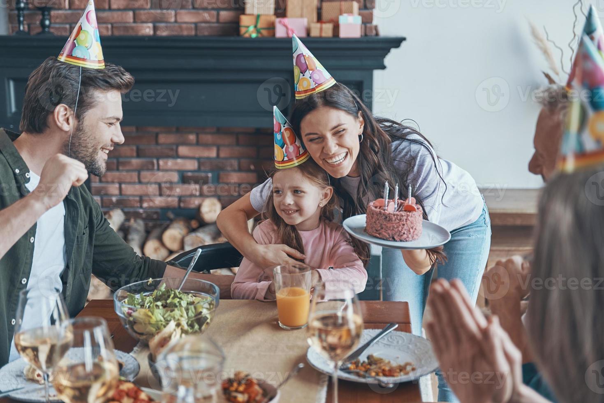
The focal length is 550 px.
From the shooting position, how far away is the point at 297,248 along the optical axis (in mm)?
1953

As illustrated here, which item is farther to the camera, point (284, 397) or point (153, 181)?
point (153, 181)

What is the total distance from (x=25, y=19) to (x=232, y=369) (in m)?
3.03

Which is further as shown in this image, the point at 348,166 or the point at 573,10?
the point at 573,10

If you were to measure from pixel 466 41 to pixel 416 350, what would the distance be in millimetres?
2702

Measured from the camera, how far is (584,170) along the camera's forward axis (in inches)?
25.0

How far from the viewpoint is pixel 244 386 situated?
945 mm

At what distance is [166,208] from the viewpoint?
11.7 feet

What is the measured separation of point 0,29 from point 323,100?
8.58 ft

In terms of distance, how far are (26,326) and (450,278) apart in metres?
1.56

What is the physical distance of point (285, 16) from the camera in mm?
3232

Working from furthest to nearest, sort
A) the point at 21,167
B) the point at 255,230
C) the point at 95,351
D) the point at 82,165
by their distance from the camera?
the point at 255,230 > the point at 21,167 > the point at 82,165 > the point at 95,351

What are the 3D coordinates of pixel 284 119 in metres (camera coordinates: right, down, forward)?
(-0.06, -0.27, 1.85)

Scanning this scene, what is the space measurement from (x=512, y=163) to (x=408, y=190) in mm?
1993

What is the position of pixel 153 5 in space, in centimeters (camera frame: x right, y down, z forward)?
(-89, -117, 329)

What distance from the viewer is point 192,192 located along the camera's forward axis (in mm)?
3547

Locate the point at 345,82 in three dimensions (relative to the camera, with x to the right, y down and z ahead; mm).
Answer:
(250, -692, 3201)

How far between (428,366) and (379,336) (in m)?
0.16

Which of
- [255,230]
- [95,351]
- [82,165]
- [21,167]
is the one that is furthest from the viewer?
[255,230]

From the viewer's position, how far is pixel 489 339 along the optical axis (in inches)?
29.7

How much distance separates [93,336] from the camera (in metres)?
0.81

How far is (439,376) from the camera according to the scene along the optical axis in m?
1.97

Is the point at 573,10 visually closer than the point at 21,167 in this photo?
No
